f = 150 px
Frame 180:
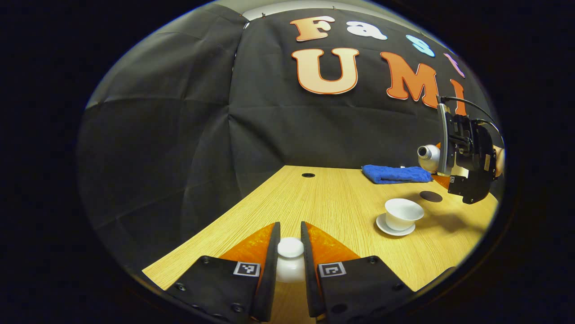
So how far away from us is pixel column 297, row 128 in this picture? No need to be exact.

Approximately 0.65 m.

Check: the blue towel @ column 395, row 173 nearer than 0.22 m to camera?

no

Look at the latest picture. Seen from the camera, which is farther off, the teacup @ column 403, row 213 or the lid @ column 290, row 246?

I'd go with the teacup.

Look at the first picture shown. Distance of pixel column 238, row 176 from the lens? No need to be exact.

0.75 m, roughly.

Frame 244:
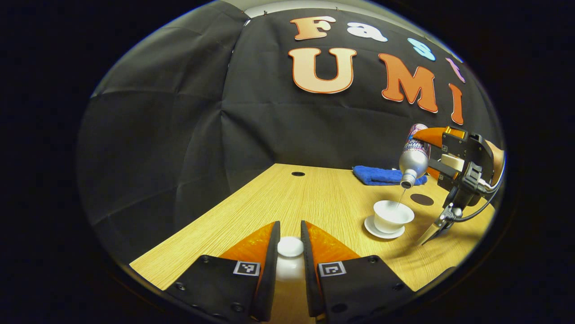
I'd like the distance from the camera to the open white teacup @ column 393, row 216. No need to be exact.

Maybe 0.19 m.

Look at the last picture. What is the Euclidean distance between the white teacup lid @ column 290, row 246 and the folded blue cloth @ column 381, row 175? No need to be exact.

Roughly 0.52 m in a straight line.

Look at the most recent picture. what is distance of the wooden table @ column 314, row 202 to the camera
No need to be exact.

Its depth is about 0.36 m.

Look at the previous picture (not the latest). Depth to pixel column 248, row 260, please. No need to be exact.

It's about 0.07 m away.

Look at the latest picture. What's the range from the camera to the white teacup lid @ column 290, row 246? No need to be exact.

Approximately 0.10 m.

